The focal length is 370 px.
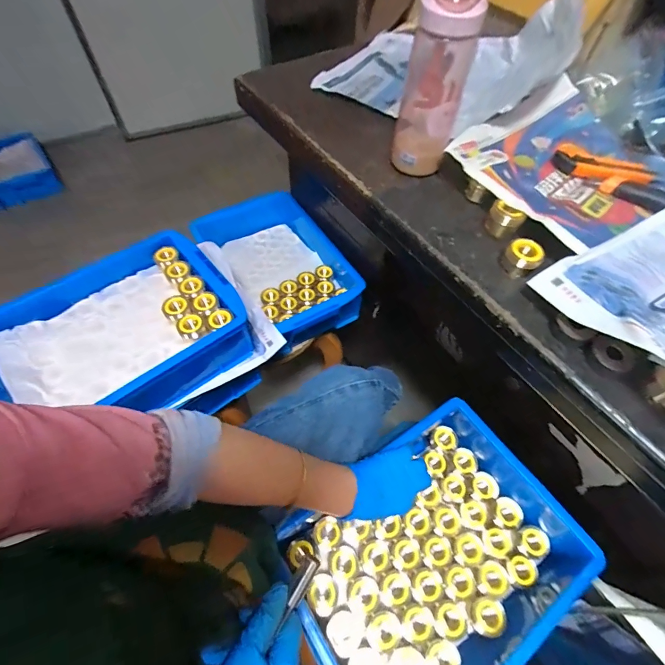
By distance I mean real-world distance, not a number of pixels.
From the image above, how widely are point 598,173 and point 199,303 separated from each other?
57.8 cm

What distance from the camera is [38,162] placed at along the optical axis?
5.562 ft

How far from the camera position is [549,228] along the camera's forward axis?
16.78 inches

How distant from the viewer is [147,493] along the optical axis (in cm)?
29.0

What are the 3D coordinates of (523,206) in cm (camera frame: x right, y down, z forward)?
(23.3, -15.4, 44.7)

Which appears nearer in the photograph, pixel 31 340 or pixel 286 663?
pixel 286 663

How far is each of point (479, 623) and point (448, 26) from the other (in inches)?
27.40

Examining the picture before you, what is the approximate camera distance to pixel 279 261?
0.830 meters

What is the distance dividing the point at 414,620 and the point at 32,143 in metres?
2.218

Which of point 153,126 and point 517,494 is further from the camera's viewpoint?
point 153,126

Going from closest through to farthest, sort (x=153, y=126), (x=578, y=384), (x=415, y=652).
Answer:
(x=578, y=384) < (x=415, y=652) < (x=153, y=126)

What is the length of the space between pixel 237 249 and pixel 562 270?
0.656m

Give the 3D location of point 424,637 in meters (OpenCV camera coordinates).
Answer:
(0.111, 0.369, 0.443)

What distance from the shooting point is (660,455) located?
325 mm

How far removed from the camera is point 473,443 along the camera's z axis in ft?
1.943

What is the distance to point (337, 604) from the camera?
1.536 feet

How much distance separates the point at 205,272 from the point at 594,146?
61.6cm

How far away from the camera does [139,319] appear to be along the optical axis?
56.0cm

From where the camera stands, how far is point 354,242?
2.491 feet

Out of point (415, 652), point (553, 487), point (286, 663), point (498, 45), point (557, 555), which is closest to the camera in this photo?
point (286, 663)

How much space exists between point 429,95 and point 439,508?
0.581 metres

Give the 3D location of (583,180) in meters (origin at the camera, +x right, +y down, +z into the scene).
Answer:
(0.332, -0.201, 0.485)

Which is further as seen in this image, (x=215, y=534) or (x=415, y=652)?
(x=415, y=652)
